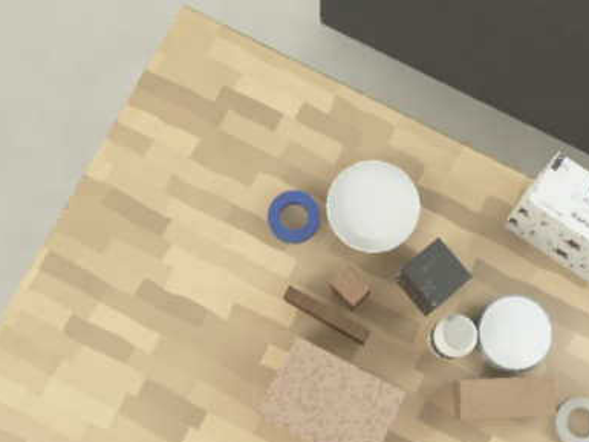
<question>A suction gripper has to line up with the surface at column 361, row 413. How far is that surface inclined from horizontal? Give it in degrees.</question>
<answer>0 deg</answer>
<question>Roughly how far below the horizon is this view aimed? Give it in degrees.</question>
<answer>81 deg</answer>
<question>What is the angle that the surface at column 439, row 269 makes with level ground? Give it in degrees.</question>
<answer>0 deg</answer>
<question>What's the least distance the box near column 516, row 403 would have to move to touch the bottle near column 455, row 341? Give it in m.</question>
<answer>0.02 m</answer>
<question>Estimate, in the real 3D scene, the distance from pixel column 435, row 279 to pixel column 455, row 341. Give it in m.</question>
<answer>0.07 m</answer>
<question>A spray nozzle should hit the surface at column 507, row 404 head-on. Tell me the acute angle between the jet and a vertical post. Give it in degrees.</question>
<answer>0 deg</answer>
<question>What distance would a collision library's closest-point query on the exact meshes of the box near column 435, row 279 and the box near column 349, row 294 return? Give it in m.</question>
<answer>0.03 m</answer>
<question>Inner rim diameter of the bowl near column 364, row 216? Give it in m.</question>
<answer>0.10 m</answer>
